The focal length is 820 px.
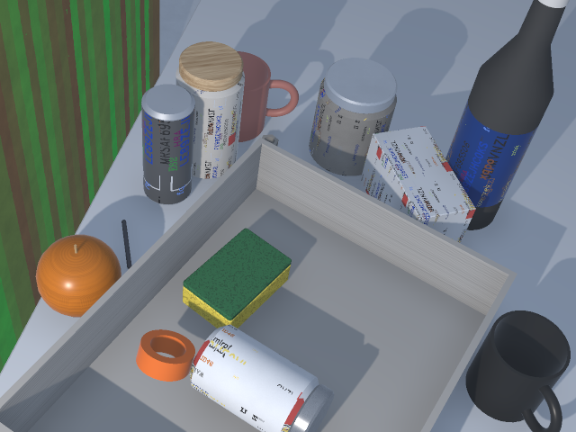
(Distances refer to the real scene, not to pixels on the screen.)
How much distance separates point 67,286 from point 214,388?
16.4 centimetres

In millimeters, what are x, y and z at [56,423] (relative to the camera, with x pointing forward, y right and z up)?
(716, -203, -182)

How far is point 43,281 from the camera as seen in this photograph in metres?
0.75

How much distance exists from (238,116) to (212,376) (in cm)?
29.9

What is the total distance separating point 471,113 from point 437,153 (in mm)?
75

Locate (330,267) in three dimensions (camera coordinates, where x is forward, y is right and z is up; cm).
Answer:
(86.3, 4.5, -5.5)

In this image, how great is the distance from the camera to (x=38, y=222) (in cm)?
154.1

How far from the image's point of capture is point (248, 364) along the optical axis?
0.70 meters

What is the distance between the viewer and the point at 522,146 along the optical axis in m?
0.83

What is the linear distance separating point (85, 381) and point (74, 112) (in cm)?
93.7

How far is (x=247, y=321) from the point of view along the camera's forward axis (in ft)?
2.65

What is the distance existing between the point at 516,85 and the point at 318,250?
0.27 metres

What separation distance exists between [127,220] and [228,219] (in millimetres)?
108

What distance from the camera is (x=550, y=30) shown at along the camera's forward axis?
744 mm

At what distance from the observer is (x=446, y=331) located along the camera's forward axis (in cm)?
82.8

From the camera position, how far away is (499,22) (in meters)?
1.20

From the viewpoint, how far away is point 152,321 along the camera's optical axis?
795mm

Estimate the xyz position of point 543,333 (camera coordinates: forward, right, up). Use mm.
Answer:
(767, 239, -110)
